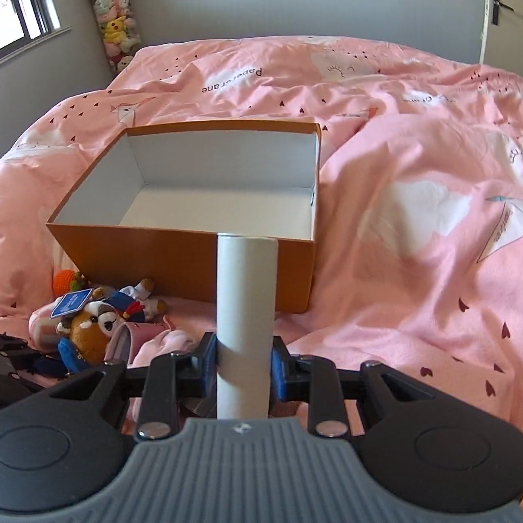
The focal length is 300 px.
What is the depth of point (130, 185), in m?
0.456
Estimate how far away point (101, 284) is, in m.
0.376
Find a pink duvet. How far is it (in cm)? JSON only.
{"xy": [429, 241], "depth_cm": 26.5}
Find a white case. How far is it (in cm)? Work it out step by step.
Position in the image: (246, 322)
Edges: (216, 326), (273, 327)
Size in pixels = sqrt((273 - 216)**2 + (327 - 326)**2) = 57 px
Physical size ~ 2.3 cm
Distance from the camera = focal length * physical size / size in pixels = 300 * 2.3 / 57 = 12.1 cm
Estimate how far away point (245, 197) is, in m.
0.447
